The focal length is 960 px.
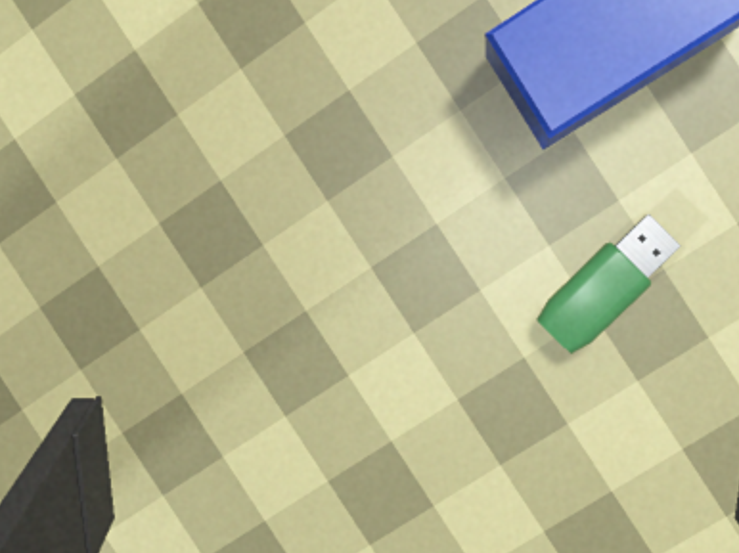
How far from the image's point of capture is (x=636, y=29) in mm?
229

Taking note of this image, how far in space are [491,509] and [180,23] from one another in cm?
16.2

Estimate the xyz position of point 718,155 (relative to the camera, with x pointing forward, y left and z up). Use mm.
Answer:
(257, -93, 32)

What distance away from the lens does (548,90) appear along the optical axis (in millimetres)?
232

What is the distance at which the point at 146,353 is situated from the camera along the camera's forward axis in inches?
10.97

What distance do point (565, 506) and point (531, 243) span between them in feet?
0.241

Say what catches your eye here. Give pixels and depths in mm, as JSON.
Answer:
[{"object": "block", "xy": [625, 22], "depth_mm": 229}, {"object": "USB stick", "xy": [605, 286], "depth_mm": 252}]

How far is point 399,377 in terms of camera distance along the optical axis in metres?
0.269

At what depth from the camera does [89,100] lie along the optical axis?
278 millimetres

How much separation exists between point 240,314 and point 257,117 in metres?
0.056

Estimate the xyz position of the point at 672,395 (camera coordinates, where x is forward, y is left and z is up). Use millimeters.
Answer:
(260, -83, -32)

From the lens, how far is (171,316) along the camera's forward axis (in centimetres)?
27.7

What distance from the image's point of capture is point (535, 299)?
264 millimetres

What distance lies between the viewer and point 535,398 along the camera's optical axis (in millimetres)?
265
